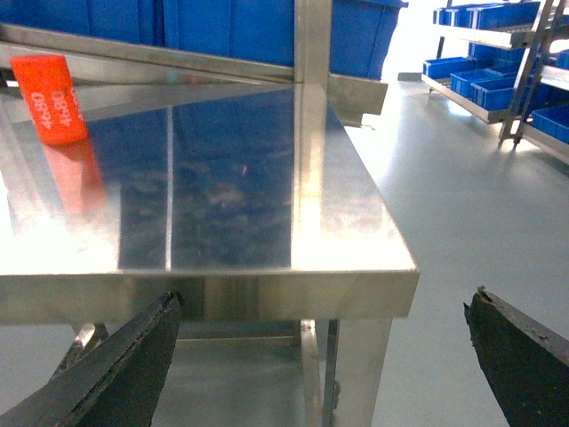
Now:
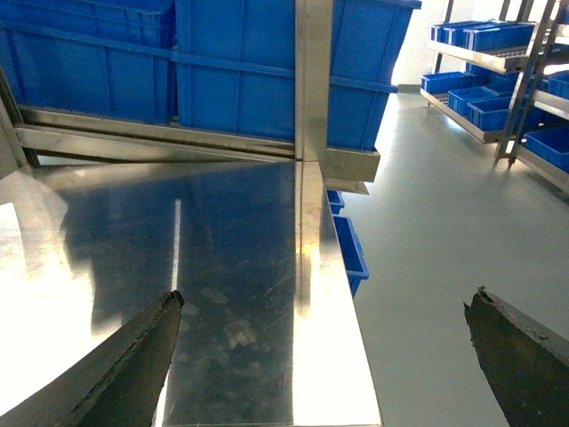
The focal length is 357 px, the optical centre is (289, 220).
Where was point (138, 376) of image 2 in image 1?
on the gripper
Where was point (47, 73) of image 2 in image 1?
out of view
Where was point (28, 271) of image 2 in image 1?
out of view
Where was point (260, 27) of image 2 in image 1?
out of view
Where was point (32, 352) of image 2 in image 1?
out of view
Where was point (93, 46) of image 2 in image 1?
out of view
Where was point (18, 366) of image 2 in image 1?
out of view
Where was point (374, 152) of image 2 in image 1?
[381, 80]
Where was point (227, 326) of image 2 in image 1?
[208, 187]
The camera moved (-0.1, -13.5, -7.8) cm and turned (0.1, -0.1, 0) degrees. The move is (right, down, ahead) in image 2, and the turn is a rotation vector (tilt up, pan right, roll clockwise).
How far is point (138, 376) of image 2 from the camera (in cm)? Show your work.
Match in image 1: it moves with the camera, so can't triangulate
Depth by eye ≈ 8.1 cm
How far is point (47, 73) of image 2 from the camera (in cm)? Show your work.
Match in image 1: out of view, so can't triangulate
Depth by eye ≈ 78.2 cm
